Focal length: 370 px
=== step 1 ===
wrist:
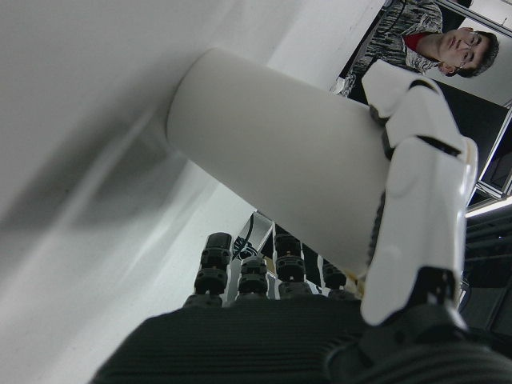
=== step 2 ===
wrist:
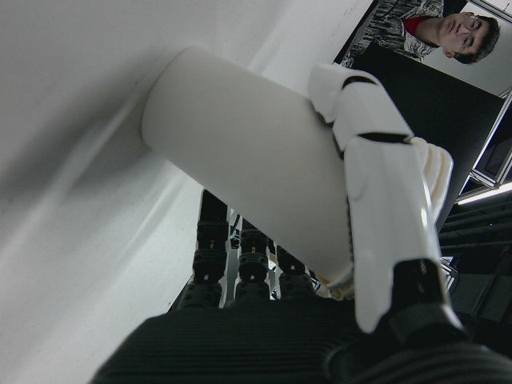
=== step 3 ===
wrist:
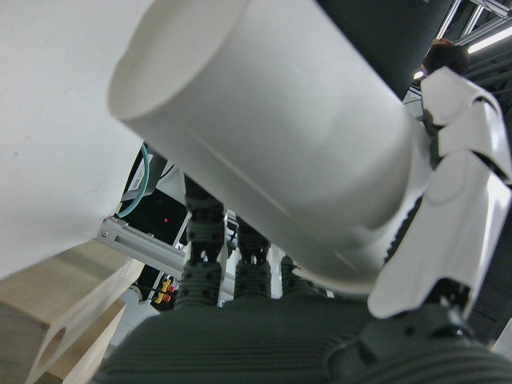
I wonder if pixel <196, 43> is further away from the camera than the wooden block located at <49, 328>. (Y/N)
N
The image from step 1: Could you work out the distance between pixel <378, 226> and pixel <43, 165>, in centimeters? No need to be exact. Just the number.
10
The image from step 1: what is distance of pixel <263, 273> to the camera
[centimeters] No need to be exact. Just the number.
20
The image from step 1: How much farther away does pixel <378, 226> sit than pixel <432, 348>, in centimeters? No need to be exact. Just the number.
2
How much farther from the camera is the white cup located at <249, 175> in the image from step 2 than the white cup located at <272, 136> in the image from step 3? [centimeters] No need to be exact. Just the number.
3
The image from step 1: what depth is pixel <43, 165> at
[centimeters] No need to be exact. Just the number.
11
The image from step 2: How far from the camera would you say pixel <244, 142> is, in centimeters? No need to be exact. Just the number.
13
